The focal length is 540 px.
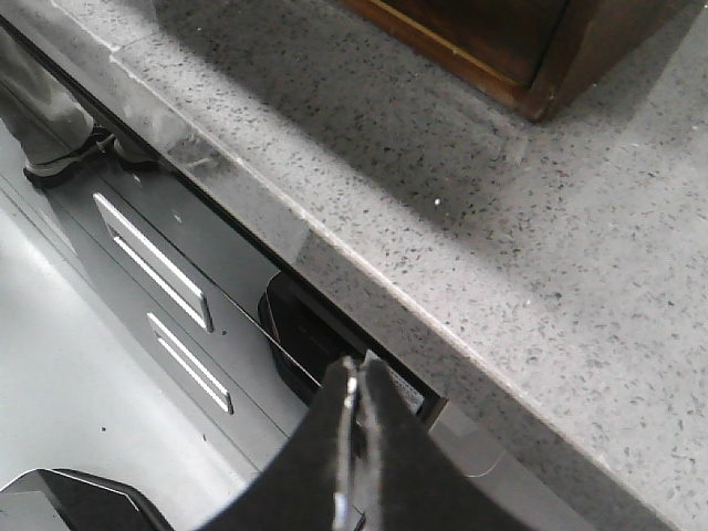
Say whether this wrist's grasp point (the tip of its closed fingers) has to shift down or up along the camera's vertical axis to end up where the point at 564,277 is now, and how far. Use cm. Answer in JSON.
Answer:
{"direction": "up", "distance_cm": 2.3}

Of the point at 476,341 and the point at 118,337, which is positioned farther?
the point at 118,337

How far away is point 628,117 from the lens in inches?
10.86

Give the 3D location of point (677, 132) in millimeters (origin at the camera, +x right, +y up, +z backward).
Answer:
(160, 61, -273)

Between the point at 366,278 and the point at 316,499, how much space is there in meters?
0.15

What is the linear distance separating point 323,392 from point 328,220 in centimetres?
12.9

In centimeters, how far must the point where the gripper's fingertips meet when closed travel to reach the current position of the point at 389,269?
9.7

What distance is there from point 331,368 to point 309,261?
0.13 meters

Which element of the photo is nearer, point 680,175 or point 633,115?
point 680,175

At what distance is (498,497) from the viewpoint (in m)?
0.24

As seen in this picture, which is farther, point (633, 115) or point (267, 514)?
point (633, 115)

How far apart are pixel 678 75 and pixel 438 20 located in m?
0.14

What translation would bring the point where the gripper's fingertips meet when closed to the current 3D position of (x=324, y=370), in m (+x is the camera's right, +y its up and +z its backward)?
(-0.023, -0.047, -0.249)

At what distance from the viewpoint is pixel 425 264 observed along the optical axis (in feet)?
0.69

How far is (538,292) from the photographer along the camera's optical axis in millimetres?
208

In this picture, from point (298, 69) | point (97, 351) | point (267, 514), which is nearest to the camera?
point (267, 514)

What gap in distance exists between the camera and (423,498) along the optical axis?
68mm

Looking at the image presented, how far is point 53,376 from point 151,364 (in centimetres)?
18.0

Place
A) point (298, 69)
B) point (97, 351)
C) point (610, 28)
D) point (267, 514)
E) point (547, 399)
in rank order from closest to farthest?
point (267, 514)
point (547, 399)
point (610, 28)
point (298, 69)
point (97, 351)

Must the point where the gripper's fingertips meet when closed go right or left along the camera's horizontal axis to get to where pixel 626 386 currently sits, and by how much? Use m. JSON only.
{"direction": "right", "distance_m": 0.092}

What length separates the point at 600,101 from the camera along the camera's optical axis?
281mm

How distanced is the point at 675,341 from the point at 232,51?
9.40 inches

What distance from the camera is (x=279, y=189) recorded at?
0.755ft

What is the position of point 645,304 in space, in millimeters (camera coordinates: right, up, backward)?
(110, -19, -209)

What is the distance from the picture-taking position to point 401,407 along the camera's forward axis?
93mm

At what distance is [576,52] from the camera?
0.753ft

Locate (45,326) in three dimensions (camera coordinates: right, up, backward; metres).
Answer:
(-0.648, -0.151, -1.134)
